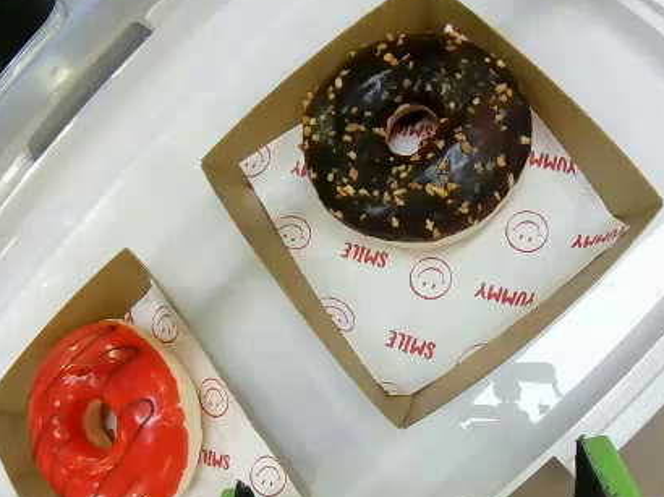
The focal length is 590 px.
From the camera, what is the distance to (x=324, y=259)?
256 mm

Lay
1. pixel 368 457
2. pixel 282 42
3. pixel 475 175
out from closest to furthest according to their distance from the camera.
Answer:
pixel 475 175, pixel 368 457, pixel 282 42

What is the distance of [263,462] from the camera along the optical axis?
0.777ft

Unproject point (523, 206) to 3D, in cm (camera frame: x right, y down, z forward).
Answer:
(8.0, -1.8, 23.7)

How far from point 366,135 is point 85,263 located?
162 mm

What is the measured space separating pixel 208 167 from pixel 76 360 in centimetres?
10.5

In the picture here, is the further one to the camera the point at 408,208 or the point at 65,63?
the point at 65,63

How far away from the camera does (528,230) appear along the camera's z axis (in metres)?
0.234

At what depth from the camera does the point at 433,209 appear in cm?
21.3

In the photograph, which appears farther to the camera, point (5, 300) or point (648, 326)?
point (5, 300)

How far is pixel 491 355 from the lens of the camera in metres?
0.224

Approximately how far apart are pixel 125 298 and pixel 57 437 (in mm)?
73

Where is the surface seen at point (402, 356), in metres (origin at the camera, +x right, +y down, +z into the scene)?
(0.029, 0.045, 0.238)

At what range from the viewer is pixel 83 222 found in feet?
0.966

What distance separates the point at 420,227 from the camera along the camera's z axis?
0.218 m

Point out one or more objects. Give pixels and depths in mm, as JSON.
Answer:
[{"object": "red donut", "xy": [112, 420], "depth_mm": 250}, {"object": "chocolate nut donut", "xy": [415, 136], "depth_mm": 234}]

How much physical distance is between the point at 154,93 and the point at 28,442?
19.5cm

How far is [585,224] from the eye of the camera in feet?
0.748
